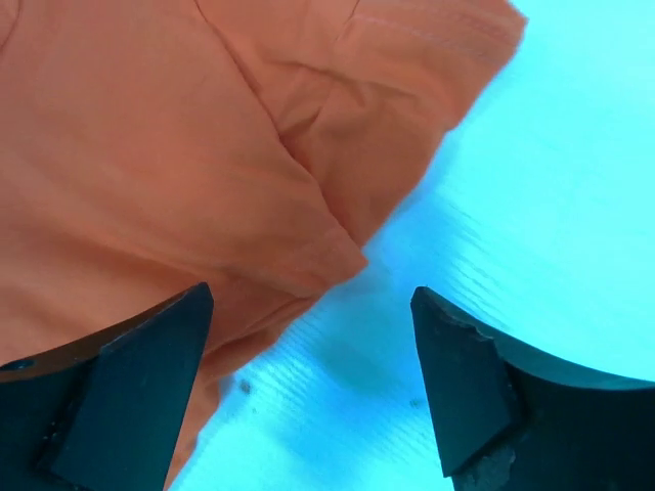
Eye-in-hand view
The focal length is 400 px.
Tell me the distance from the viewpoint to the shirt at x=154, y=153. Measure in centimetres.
16.9
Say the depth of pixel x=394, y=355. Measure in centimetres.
16.9
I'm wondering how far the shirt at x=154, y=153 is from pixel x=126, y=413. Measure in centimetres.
11.7
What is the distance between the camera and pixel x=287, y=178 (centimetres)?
16.1
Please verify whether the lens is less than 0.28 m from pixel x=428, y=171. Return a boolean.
true
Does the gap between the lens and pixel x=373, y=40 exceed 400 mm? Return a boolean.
false
